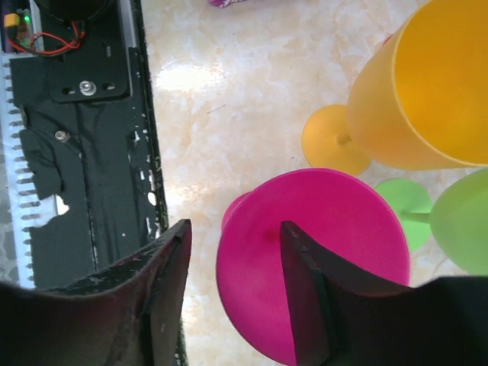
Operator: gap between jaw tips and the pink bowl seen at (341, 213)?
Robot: About 51mm
